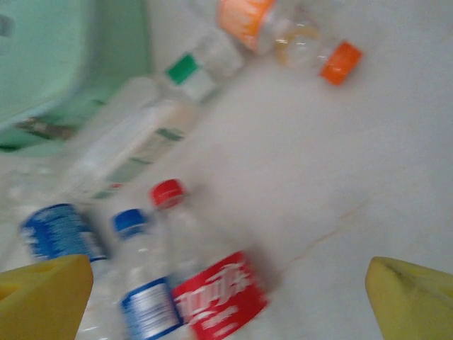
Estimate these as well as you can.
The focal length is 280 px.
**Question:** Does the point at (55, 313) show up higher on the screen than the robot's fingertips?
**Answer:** No.

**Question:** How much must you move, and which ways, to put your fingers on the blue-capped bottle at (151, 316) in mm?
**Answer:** In the end effector's own frame, reaching the blue-capped bottle at (151, 316) takes a move of 59 mm left, 127 mm down and 72 mm forward.

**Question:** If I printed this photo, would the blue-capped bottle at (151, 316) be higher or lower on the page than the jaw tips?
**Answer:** The blue-capped bottle at (151, 316) is lower in the photo.

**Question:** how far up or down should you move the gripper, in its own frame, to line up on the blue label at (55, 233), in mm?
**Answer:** The up/down move of the end effector in its own frame that lines it up with the blue label at (55, 233) is 106 mm down.

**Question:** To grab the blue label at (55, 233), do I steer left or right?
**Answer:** To bring the tool in line with the blue label at (55, 233), nudge it left.

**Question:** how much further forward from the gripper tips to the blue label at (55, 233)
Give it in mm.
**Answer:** In the pointing direction, the distance still to close between the jaws and the blue label at (55, 233) is 144 mm.

